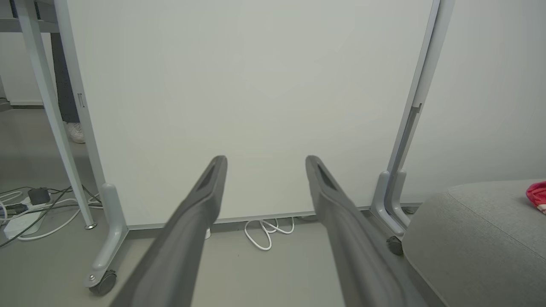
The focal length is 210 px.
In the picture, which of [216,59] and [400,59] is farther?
[400,59]

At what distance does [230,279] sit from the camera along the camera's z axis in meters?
0.62

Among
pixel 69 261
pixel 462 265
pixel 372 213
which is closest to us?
pixel 462 265

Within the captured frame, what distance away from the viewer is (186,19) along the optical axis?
1.659 ft

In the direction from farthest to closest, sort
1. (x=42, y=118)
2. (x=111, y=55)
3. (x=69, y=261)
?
1. (x=42, y=118)
2. (x=69, y=261)
3. (x=111, y=55)

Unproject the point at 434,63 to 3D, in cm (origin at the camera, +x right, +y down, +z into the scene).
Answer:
(53.1, -27.2, 66.4)

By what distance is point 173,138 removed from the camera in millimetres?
609

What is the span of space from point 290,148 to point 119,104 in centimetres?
50.7

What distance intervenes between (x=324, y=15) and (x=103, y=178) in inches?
31.30

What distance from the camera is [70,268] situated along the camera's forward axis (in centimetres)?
61.2

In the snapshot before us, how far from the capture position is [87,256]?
656 mm

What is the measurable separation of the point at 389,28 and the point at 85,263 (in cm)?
118.7

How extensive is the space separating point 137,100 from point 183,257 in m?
0.62

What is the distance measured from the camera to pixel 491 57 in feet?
2.28

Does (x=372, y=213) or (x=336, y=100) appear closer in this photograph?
(x=336, y=100)

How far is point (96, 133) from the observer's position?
22.22 inches

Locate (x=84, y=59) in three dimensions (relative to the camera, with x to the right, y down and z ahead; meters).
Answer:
(-0.467, -0.215, 0.496)

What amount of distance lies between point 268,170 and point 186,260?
0.65m

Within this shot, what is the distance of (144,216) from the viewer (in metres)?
0.69

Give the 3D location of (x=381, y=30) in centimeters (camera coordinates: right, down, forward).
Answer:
(31.7, -34.1, 59.9)

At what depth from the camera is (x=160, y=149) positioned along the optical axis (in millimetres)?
614

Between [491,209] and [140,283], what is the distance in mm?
640

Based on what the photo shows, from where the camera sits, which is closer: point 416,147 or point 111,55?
point 111,55
